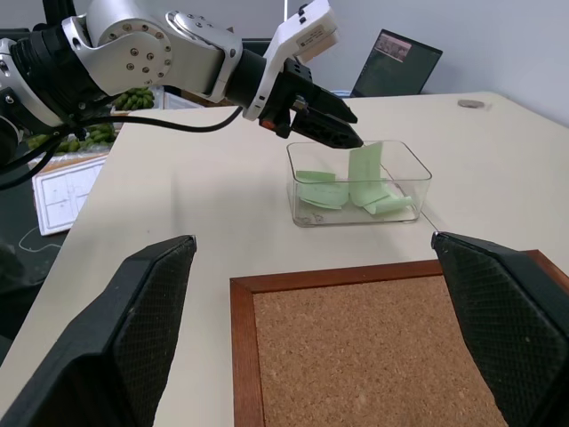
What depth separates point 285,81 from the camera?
0.29 metres

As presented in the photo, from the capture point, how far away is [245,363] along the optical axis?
0.23 metres

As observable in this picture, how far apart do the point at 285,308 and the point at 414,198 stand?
200mm

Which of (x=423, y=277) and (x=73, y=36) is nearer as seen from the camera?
(x=73, y=36)

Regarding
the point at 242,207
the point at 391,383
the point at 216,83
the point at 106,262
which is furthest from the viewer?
the point at 242,207

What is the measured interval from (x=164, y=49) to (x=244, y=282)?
7.41 inches

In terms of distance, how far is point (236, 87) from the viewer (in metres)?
0.29

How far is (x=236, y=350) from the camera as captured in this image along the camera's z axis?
0.791ft

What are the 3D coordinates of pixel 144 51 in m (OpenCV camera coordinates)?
(-0.096, -0.115, 0.244)

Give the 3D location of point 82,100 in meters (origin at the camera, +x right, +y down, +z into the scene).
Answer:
(-0.151, -0.086, 0.262)

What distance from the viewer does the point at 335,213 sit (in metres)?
0.39

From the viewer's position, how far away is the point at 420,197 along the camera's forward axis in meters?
0.38

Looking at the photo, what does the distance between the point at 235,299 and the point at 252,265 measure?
50 millimetres

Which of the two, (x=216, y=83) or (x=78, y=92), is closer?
(x=78, y=92)

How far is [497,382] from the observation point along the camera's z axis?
73 mm

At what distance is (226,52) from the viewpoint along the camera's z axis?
0.894ft

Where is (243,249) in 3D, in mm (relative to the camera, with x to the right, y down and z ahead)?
(-36, 35, 339)

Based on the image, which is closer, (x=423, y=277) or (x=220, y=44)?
(x=220, y=44)

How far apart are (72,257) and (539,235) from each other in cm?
47.9

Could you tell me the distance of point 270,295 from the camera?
0.28m

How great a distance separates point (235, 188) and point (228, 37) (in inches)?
7.40

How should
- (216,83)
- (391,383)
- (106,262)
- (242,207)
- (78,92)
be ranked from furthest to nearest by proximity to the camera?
1. (242,207)
2. (106,262)
3. (216,83)
4. (78,92)
5. (391,383)

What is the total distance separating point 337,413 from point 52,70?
294 mm
